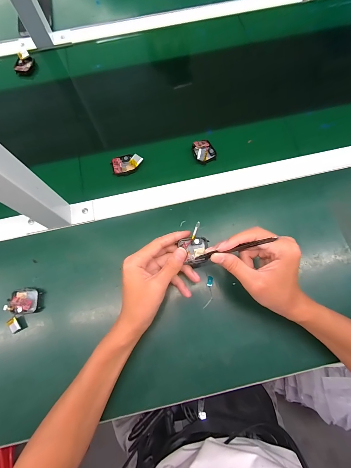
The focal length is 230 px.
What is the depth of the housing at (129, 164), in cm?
43.8
